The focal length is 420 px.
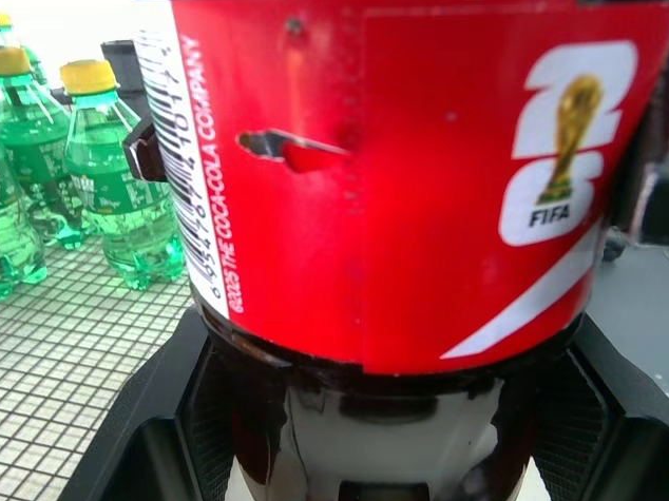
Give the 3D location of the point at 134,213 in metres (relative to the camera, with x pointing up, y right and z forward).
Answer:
(0.025, -0.136, 0.283)

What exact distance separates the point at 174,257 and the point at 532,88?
1.035ft

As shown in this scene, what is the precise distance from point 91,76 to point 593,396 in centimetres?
29.2

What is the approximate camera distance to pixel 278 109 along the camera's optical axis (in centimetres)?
4.4

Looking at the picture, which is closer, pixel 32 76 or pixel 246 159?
pixel 246 159

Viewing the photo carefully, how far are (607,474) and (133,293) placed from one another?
12.79 inches

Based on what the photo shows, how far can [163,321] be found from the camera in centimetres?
29.6

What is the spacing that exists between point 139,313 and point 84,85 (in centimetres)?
15.6

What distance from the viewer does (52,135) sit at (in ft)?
1.05

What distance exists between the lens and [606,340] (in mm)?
68

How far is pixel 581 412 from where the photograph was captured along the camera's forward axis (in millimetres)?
63

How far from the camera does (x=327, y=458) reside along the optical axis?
0.204ft

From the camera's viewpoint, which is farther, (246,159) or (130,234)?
(130,234)

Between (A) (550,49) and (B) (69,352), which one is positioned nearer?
(A) (550,49)

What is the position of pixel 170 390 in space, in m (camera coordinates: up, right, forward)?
(-0.021, -0.024, 0.062)

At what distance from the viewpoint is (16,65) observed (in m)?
0.30

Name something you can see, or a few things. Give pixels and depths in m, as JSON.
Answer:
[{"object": "bottle", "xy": [386, 209], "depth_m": 0.047}]

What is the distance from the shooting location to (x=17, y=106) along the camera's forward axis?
0.31 m
